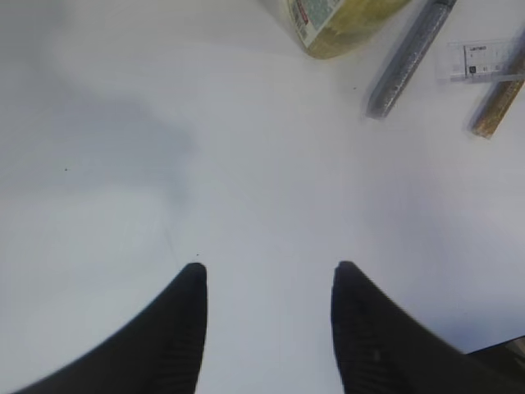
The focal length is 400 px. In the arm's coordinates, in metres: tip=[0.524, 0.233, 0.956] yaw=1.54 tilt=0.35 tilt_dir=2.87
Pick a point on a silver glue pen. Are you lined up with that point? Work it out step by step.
Silver glue pen: at (429, 24)
Spot straight below the gripper: (246, 217)
Error right in the image: about 0.137 m
Error up in the image: about 0.147 m
Image right, in the arm's axes = (cos(yaw), sin(yaw)) = (cos(1.54), sin(1.54)) = (0.031, 1.000)
Image up, in the arm's axes = (-sin(yaw), cos(yaw)) = (-1.000, 0.031)
Move = error right * image right + error up * image up = 0.137 * (0.031, 1.000) + 0.147 * (-1.000, 0.031) = (-0.143, 0.142) m
Goal = tip + move = (0.524, 0.233) + (-0.143, 0.142) = (0.381, 0.375) m
Length of the move = sqrt((-0.143)^2 + 0.142^2) = 0.202 m
Lined up (within 0.02 m)? 0.202 >= 0.02, so no
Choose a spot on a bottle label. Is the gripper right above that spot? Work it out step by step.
Bottle label: at (310, 14)
Spot straight below the gripper: (246, 217)
Error right in the image: about 0.038 m
Error up in the image: about 0.135 m
Image right, in the arm's axes = (cos(yaw), sin(yaw)) = (cos(1.54), sin(1.54)) = (0.031, 1.000)
Image up, in the arm's axes = (-sin(yaw), cos(yaw)) = (-1.000, 0.031)
Move = error right * image right + error up * image up = 0.038 * (0.031, 1.000) + 0.135 * (-1.000, 0.031) = (-0.134, 0.042) m
Goal = tip + move = (0.524, 0.233) + (-0.134, 0.042) = (0.390, 0.275) m
Length of the move = sqrt((-0.134)^2 + 0.042^2) = 0.140 m
Lined up (within 0.02 m)? 0.140 >= 0.02, so no
